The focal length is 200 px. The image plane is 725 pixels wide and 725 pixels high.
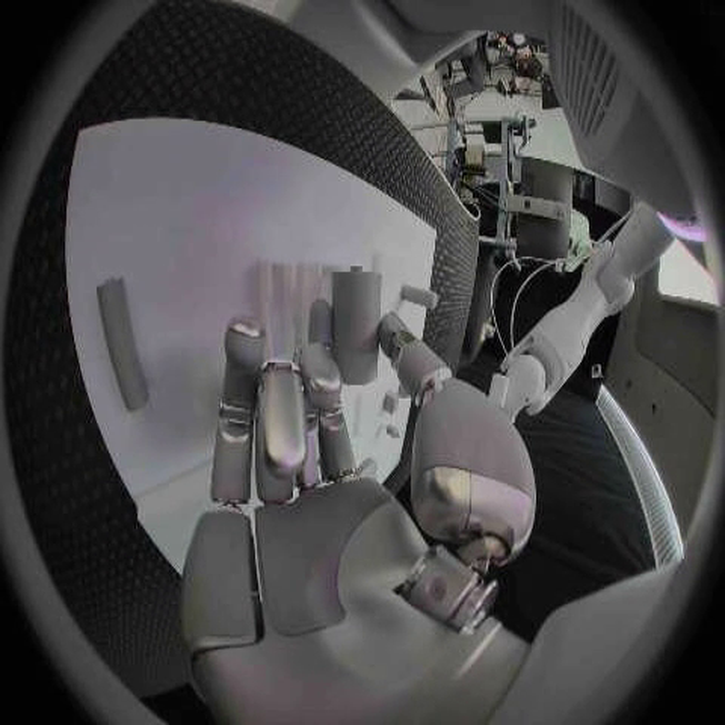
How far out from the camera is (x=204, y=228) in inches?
3.21

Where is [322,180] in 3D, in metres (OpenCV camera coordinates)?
(-0.026, -0.107, 0.125)

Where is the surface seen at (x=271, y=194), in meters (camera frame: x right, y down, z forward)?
(-0.054, -0.084, 0.103)

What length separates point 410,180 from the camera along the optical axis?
8.22 inches

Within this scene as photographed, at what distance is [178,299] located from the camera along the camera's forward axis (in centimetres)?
8.1

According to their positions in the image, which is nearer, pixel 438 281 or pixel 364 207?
pixel 364 207

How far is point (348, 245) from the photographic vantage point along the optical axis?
16.0 centimetres

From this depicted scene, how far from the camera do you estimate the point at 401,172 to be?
0.633 feet

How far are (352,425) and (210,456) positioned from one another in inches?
6.11

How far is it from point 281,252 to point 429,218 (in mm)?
245

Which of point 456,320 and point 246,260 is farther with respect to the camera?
point 456,320

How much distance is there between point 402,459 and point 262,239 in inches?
17.73

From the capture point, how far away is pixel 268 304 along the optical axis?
0.403ft

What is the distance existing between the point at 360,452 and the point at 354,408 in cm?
7.0

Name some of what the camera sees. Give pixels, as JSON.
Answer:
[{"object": "grey bar", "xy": [121, 343]}]

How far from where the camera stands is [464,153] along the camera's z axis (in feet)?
3.153

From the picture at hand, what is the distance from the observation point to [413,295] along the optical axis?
0.221 m

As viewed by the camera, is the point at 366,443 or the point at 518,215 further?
the point at 518,215
